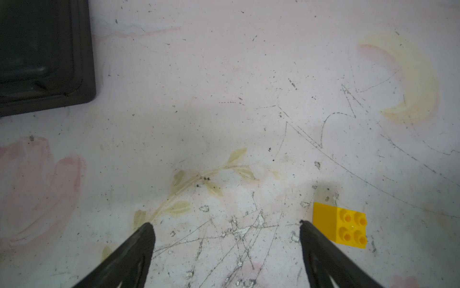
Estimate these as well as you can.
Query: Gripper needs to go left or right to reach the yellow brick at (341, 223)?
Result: right
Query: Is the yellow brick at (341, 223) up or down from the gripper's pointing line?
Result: down
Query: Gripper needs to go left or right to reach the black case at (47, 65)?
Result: left
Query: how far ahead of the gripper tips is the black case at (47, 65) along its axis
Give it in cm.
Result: 8.7 cm
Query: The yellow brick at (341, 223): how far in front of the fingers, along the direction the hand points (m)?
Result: 0.046 m
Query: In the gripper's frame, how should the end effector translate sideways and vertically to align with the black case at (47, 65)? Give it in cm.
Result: left: 15.3 cm / up: 7.9 cm
